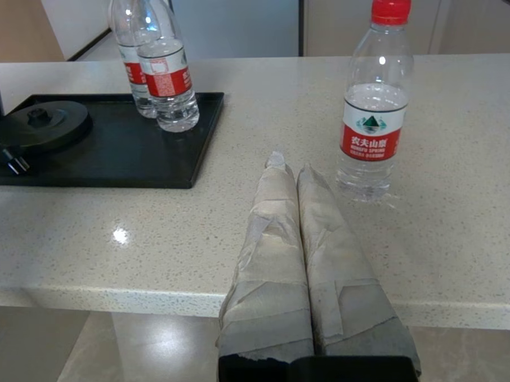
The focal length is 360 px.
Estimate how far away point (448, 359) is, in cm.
113.0
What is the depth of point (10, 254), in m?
0.38
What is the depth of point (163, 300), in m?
0.34
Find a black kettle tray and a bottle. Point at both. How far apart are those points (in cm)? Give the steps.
Black kettle tray: at (130, 155), depth ≈ 50.4 cm
Bottle: at (381, 63), depth ≈ 31.9 cm
Difference across the image ≈ 29.5 cm
Depth difference = 50.4 - 31.9 = 18.5 cm
Straight-line distance = √(difference across the image² + depth difference²) = √(29.5² + 18.5²) = 34.8 cm
